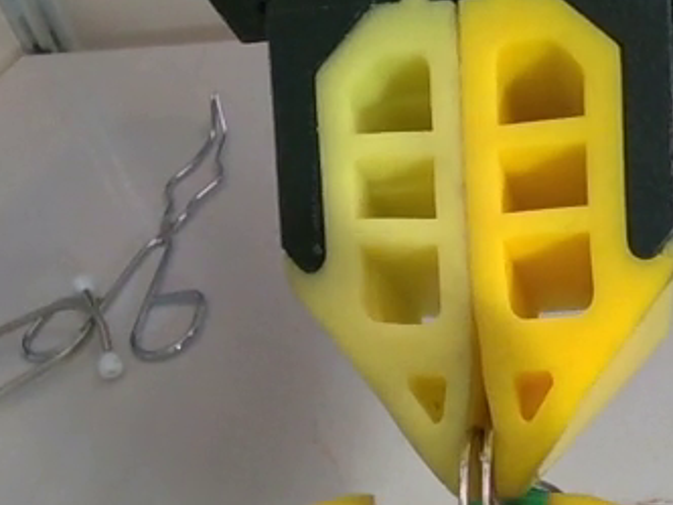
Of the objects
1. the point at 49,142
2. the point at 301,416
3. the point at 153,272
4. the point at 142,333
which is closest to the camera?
the point at 301,416

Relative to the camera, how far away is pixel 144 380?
41.9 centimetres

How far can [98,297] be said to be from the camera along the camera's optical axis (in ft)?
1.573

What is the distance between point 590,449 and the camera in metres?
0.317

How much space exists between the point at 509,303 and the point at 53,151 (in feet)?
1.960

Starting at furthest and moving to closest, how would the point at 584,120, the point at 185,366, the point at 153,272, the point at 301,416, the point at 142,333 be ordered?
the point at 153,272
the point at 142,333
the point at 185,366
the point at 301,416
the point at 584,120

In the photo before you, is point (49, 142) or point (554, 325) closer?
point (554, 325)

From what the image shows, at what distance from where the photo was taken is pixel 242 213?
511mm

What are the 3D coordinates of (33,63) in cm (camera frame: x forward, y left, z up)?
(78.7, 28.1, 17.7)

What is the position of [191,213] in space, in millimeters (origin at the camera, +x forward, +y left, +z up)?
(524, 90, 25)

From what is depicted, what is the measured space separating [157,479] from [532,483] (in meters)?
0.299

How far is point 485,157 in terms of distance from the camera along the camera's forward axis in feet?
0.312

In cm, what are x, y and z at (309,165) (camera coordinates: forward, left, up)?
(10.4, 0.3, 1.1)

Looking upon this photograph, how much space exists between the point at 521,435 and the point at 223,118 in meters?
0.538

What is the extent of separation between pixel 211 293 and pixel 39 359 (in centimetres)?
9.5

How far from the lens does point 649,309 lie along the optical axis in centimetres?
9.0

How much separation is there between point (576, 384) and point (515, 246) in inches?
0.71

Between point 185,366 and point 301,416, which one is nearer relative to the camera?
point 301,416

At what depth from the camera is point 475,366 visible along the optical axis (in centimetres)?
9.8

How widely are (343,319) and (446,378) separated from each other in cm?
1.5

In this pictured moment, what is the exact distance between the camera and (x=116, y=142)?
24.53 inches

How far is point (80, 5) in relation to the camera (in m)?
0.846

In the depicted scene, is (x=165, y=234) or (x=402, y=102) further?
(x=165, y=234)
